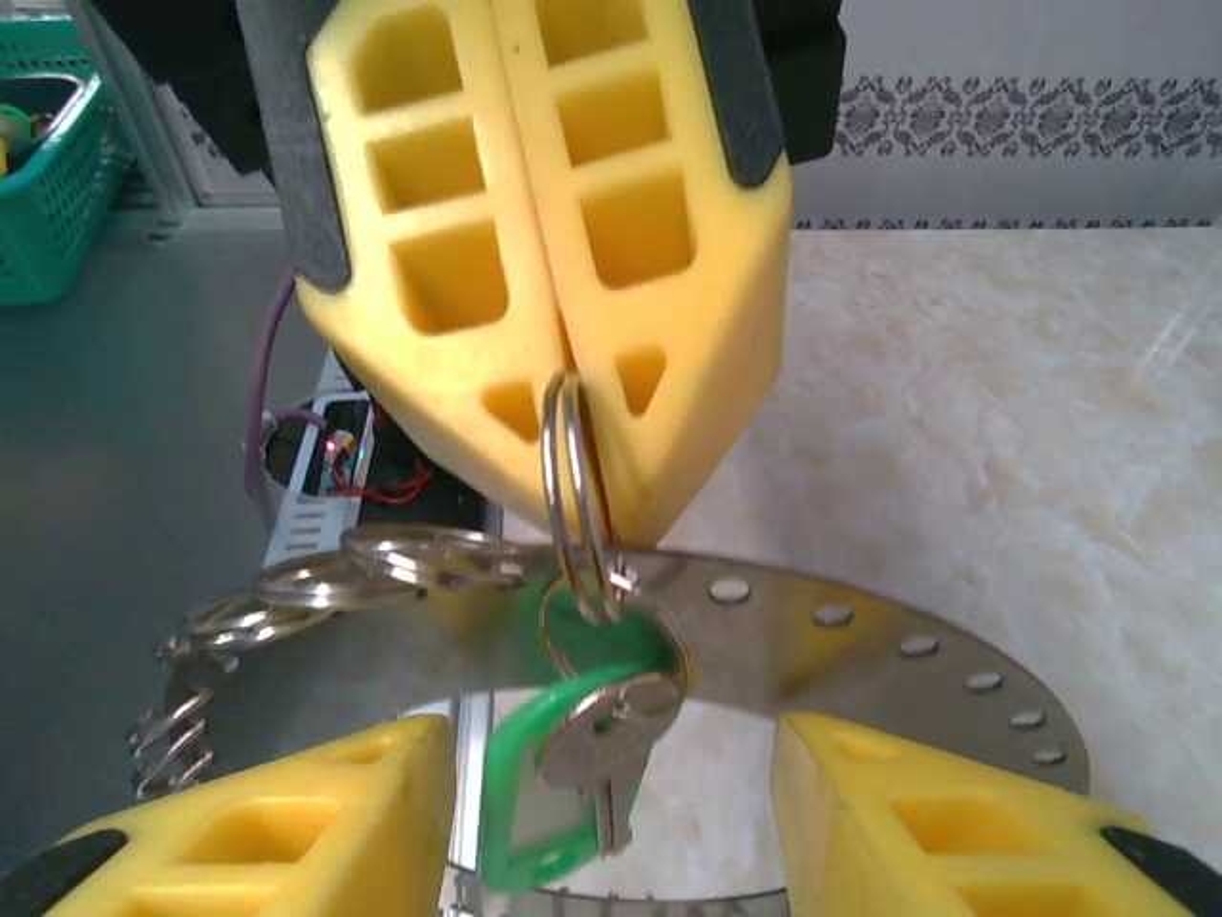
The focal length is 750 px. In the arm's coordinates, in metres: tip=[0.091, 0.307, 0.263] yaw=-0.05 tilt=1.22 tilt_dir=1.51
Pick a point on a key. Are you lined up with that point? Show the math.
Key: at (596, 753)
Spot straight below the gripper: (616, 750)
Error right in the image ≈ -0.002 m
Error up in the image ≈ -0.001 m
Image right, in the arm's axes = (cos(yaw), sin(yaw)) = (cos(-0.05), sin(-0.05)) = (0.999, -0.050)
Image up, in the arm's axes = (-sin(yaw), cos(yaw)) = (0.050, 0.999)
Move = error right × image right + error up × image up = -0.002 × (0.999, -0.050) + (-0.001) × (0.050, 0.999) = (-0.002, -0.001) m
Target = tip + move = (0.091, 0.307) + (-0.002, -0.001) = (0.089, 0.306) m
Length of the move = √((-0.002)² + (-0.001)²) = 0.002 m
Lined up (within 0.02 m)? 0.002 < 0.02, so yes
